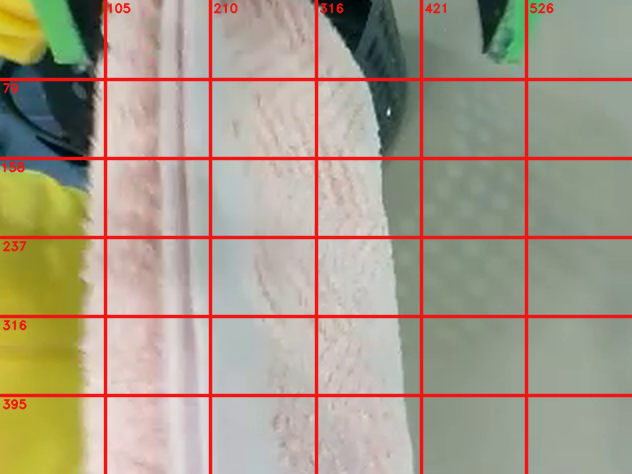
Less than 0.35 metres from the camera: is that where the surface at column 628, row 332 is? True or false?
False

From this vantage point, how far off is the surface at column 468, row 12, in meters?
0.595

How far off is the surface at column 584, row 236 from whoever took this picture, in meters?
0.530

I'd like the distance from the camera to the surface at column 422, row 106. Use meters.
0.592

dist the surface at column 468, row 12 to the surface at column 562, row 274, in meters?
0.238

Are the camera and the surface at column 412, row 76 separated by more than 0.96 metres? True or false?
False

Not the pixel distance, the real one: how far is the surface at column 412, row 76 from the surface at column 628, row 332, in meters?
0.274

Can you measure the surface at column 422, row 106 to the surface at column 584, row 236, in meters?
0.171

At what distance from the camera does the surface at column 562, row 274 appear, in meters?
0.530

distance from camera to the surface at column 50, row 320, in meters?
0.553

